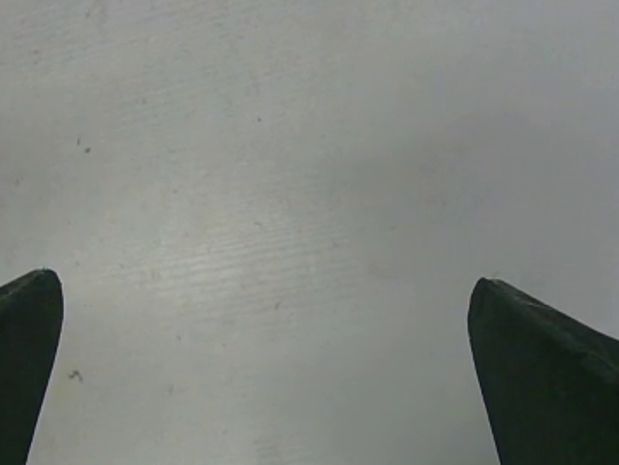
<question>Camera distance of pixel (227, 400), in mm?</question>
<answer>Approximately 310 millimeters.</answer>
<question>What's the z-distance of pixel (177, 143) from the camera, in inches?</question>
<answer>Approximately 13.0 inches.</answer>
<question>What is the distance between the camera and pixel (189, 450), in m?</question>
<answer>Approximately 0.308 meters.</answer>
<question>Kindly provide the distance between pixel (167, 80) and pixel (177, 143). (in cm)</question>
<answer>Approximately 3.4 centimeters.</answer>
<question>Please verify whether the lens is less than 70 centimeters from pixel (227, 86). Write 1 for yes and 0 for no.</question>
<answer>1</answer>
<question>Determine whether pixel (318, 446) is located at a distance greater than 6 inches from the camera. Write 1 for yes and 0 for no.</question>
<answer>1</answer>
